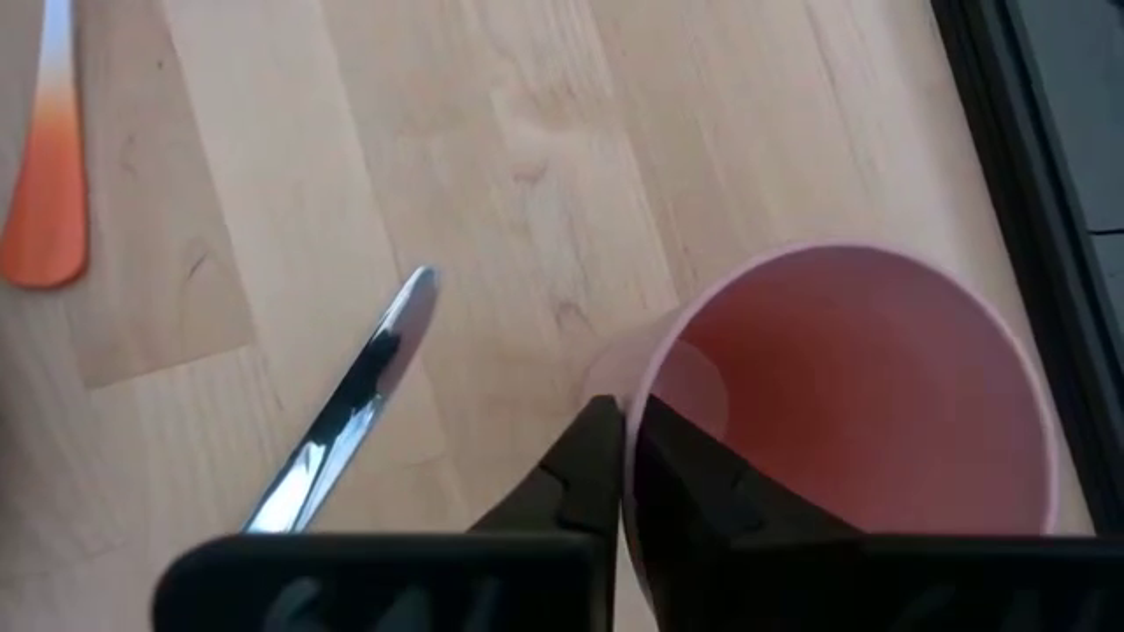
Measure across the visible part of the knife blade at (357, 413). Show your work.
True span ≈ 1.6 cm
Opposite edges: (331, 395), (373, 424)
Apparent span = sqrt((373 - 331)^2 + (424 - 395)^2) = 51 px
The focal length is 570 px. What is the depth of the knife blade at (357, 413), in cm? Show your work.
Depth = focal length * true span / apparent span = 570 * 1.6 / 51 = 17.9 cm
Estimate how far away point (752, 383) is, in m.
0.17
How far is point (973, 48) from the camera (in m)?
0.24
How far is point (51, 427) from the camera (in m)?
0.16
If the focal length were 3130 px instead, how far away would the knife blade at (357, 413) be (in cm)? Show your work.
Depth = focal length * true span / apparent span = 3130 * 1.6 / 51 = 98.2 cm
